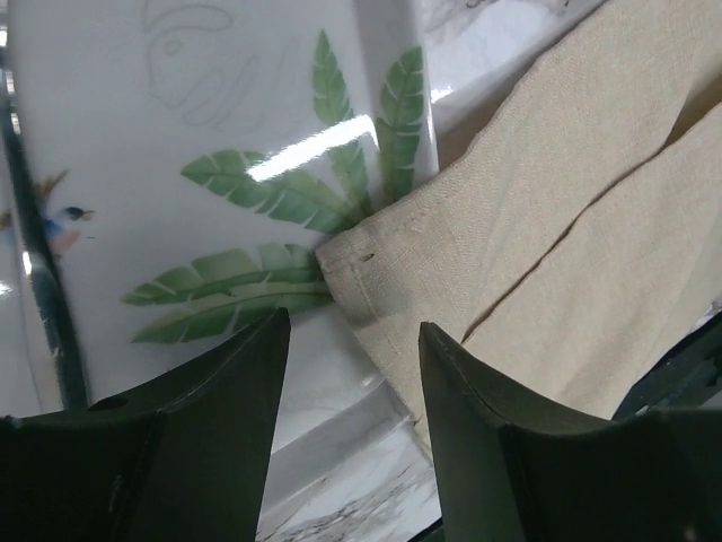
How far does the camera sit from point [654, 139]?
A) 0.221 meters
B) 0.144 meters
C) 0.338 meters
D) 0.094 meters
-> A
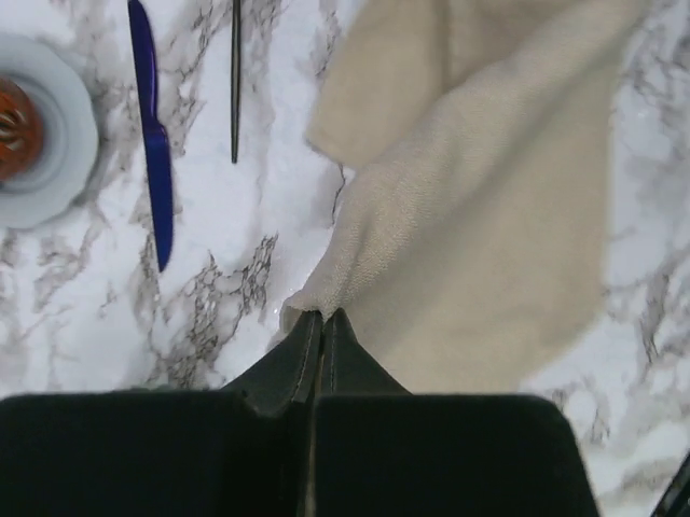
How far does the camera sit from point [361, 349]?
A) 0.100 meters
B) 0.269 meters
C) 0.164 meters
D) 0.441 meters
-> A
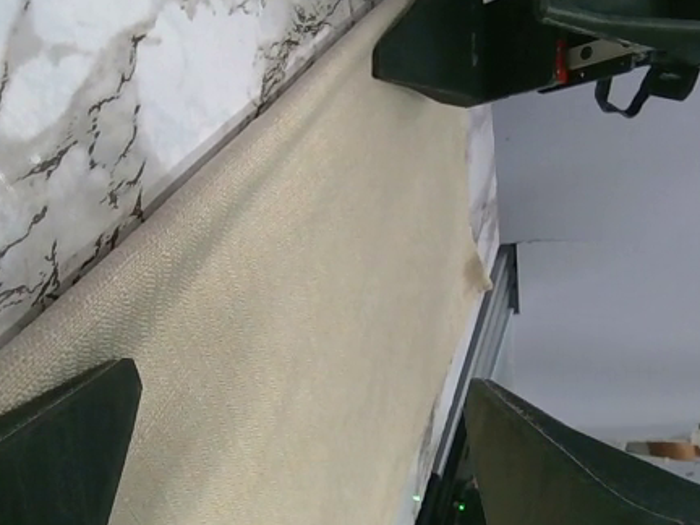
How far does the camera sit from point [321, 370]?
A) 0.259 meters
B) 0.172 meters
C) 0.115 meters
D) 0.389 meters
-> A
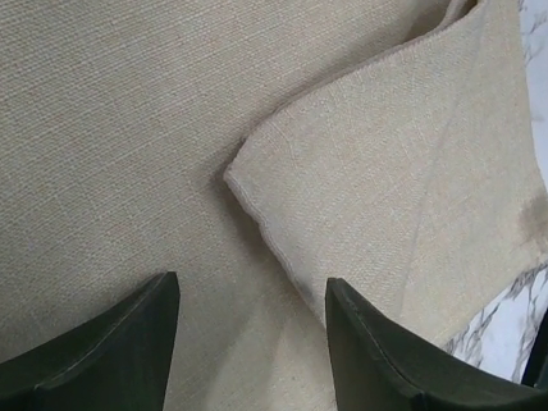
How far does the camera sit from point [55, 261]?
A) 0.201 meters
B) 0.086 meters
C) 0.132 meters
D) 0.057 meters
-> C
